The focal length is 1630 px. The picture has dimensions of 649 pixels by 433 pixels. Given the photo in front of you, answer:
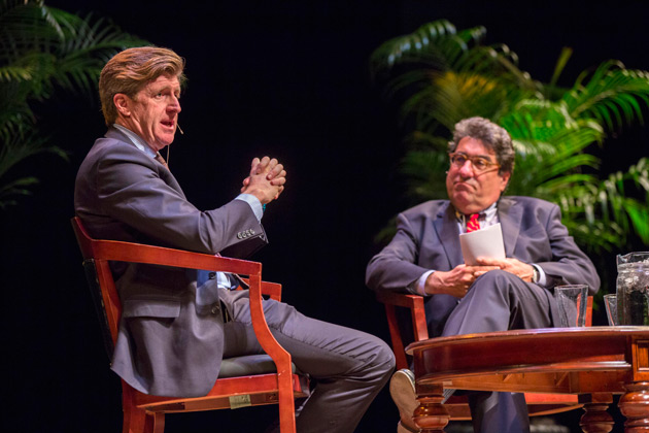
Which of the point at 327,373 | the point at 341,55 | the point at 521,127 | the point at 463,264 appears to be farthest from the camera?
the point at 341,55

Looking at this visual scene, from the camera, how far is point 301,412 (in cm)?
452

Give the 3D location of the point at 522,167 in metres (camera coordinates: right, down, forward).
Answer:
(0.97, -0.24, 7.95)

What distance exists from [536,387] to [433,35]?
13.5 ft

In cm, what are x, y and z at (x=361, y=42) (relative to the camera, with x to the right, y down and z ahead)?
(22, -103, 961)

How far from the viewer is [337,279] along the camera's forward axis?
9.07m

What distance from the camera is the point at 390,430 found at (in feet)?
28.6

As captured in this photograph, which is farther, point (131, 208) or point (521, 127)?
point (521, 127)

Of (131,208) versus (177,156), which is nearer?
(131,208)

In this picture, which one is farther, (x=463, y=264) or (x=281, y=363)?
(x=463, y=264)

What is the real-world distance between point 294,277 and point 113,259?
4891mm

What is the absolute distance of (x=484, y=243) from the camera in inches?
218

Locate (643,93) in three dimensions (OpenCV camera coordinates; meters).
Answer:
(1.61, -0.62, 8.20)

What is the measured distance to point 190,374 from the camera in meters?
4.05

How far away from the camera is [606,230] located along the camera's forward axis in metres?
8.26

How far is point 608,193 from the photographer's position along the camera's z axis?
873 centimetres

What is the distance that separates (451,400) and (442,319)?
28.9 inches

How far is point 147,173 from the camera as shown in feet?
13.9

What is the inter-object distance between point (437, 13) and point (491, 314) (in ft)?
16.1

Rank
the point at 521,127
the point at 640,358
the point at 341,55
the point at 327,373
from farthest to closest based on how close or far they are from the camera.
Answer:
the point at 341,55, the point at 521,127, the point at 327,373, the point at 640,358

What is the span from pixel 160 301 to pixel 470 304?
121cm

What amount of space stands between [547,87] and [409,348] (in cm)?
480

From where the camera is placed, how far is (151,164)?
4.33 meters
